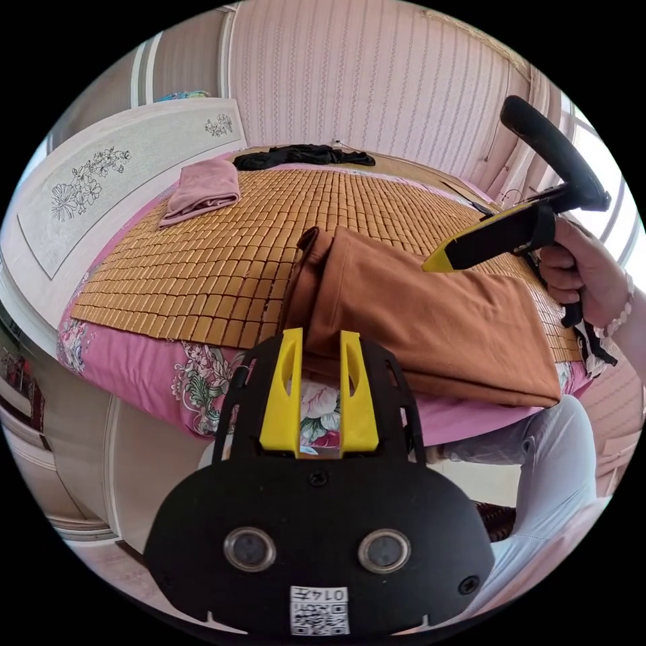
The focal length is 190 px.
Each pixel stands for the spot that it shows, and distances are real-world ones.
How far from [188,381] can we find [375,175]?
1.038m

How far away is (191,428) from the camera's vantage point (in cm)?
19.6

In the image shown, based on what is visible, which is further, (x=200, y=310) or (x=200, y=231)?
(x=200, y=231)

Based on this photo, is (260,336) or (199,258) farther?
(199,258)

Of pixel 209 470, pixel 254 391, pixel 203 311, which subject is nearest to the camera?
pixel 209 470

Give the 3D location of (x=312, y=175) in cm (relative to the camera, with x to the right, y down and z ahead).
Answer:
(-5.1, -60.7, 60.2)

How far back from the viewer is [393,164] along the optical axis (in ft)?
3.142

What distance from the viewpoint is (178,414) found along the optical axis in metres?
0.191

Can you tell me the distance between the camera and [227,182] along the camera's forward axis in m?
0.453

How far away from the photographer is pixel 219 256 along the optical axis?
305mm

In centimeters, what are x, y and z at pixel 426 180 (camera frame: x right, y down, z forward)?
(60.4, -89.8, 82.5)

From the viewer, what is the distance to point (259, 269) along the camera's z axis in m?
0.292

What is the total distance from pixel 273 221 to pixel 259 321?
11.10 inches

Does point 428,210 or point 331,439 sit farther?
point 428,210

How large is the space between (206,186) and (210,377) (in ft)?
1.960

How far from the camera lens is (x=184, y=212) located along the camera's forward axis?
1.280 feet

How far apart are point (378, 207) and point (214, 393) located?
593mm

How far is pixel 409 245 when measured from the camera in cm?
38.0

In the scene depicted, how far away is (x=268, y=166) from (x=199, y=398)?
991mm

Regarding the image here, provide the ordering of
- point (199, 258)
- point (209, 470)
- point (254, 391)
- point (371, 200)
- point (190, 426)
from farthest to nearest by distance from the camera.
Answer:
point (371, 200) > point (199, 258) > point (190, 426) > point (254, 391) > point (209, 470)

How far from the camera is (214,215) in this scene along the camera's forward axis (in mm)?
404

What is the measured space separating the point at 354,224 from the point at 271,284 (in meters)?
0.267

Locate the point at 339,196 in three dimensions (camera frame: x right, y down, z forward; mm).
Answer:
(42, -401, 486)
